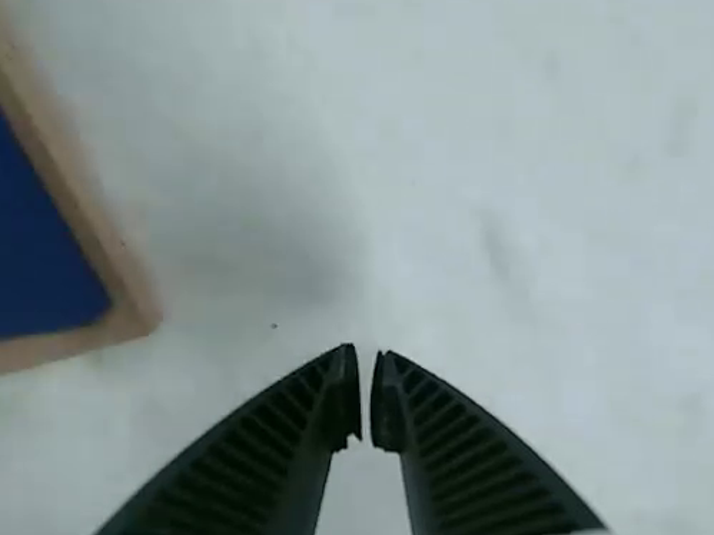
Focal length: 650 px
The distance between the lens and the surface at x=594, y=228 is 13.4 centimeters.
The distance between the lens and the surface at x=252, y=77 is 12.4 centimeters.
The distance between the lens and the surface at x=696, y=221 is 13.2 centimeters.
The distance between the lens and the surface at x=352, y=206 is 13.6 centimeters.
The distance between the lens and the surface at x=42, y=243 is 14.3 centimeters.
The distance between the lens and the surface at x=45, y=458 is 18.1 centimeters.
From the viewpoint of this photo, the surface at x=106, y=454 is 17.9 centimeters away.
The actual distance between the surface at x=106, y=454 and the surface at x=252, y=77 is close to 11.4 centimeters.
